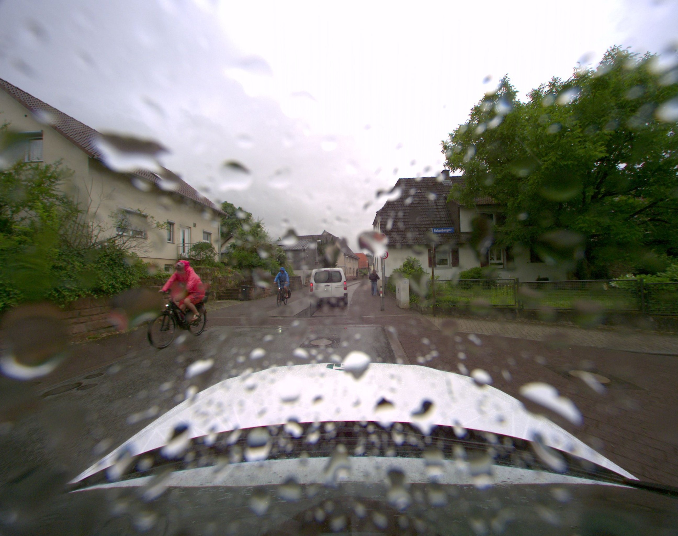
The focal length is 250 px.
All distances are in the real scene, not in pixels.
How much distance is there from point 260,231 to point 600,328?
25.8 m

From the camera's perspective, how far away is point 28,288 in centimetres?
469

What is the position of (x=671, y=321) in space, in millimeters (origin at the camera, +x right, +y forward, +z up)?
(8060, 6233, -1334)

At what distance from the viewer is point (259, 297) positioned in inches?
637

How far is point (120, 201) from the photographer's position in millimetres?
12102

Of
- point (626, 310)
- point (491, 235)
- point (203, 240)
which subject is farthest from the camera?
point (203, 240)

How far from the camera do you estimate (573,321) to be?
22.7 ft

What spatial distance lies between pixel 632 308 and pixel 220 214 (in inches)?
905

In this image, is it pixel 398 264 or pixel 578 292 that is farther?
pixel 398 264

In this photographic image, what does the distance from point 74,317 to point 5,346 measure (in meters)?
1.17

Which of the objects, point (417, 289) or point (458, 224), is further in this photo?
point (458, 224)

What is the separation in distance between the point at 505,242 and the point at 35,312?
20.5 m

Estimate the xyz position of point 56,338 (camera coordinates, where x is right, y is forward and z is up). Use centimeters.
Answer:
(-593, 524, -147)

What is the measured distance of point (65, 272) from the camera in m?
5.37

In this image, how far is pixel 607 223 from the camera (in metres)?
10.3

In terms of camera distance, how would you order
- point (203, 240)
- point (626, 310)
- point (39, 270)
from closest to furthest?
point (39, 270), point (626, 310), point (203, 240)

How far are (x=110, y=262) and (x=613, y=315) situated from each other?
13.1 meters

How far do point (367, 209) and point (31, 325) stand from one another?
29.4 ft

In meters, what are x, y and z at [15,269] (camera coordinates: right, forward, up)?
(-5.96, 4.60, -0.06)

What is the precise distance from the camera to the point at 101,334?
5907mm

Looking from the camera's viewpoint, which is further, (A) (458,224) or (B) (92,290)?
(A) (458,224)

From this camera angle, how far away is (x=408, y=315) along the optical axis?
25.7 ft

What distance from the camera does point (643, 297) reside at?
6.54 m
